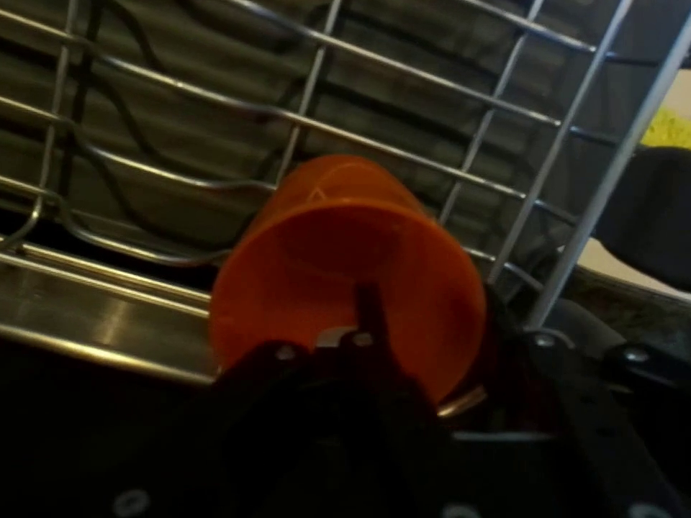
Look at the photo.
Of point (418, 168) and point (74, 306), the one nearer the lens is point (74, 306).
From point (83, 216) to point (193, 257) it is 0.051 m.
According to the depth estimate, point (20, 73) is 0.212 m from the camera.
